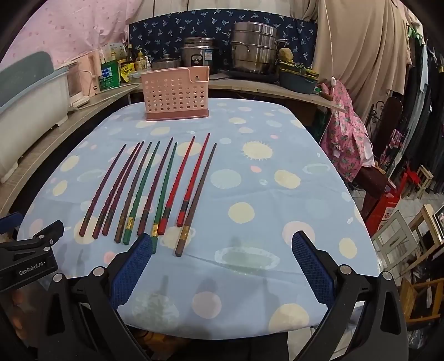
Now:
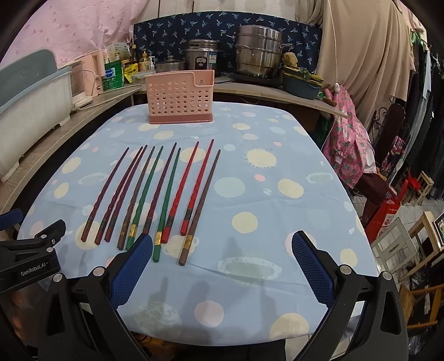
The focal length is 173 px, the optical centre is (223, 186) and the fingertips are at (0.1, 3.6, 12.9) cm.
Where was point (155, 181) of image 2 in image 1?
[152, 175]
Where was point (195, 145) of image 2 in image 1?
[191, 140]
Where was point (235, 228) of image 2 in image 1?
[231, 218]
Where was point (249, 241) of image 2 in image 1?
[246, 231]
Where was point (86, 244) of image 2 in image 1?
[84, 239]
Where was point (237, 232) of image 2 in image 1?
[233, 222]
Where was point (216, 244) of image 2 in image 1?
[212, 234]
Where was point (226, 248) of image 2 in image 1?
[223, 239]
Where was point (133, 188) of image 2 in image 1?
[130, 182]
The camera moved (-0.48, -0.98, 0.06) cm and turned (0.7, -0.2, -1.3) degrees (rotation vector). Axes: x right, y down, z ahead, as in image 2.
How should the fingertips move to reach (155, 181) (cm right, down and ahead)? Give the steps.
Match in image 1: (152, 175)
Lens distortion: small
Corrected for the turn = (152, 175) rotated by (-0.7, 0.2, 1.3) degrees = (153, 176)
Disparity in y = 176 - 181 = -5 px, too small to triangulate
Estimated depth: about 27.7 cm
Right of the camera: about -11.4 cm
Down from the camera: about -0.9 cm
Offset = (right, down, depth) - fingertips = (-11.4, -0.9, 27.7) - (0.1, 3.6, 12.9) = (-11.5, -4.5, 14.8) cm
If I closed now, would that point be between the fingertips? no
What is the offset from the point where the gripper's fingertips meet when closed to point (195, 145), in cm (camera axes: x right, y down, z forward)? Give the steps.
Match in image 1: (191, 140)
Lens distortion: small
Corrected for the turn = (191, 140) rotated by (-0.7, 0.2, 1.3) degrees = (193, 142)
Disparity in y = 142 - 145 = -3 px, too small to triangulate
Estimated depth: about 36.1 cm
Right of the camera: about -5.9 cm
Down from the camera: about -8.8 cm
Offset = (right, down, depth) - fingertips = (-5.9, -8.8, 36.1) - (0.1, 3.6, 12.9) = (-6.0, -12.4, 23.2) cm
If I closed now, would that point be between the fingertips? no
